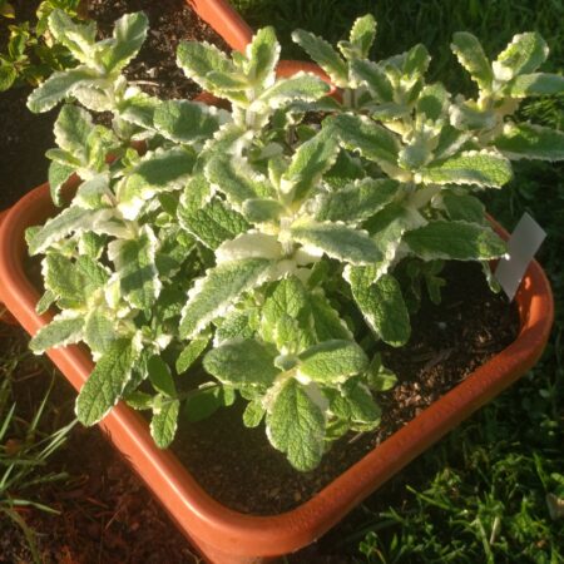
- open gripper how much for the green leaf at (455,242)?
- 0.019 m
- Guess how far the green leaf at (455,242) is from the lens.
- 0.713 m
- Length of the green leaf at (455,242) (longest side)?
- 0.051 m
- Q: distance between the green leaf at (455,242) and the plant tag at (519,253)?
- 0.096 m
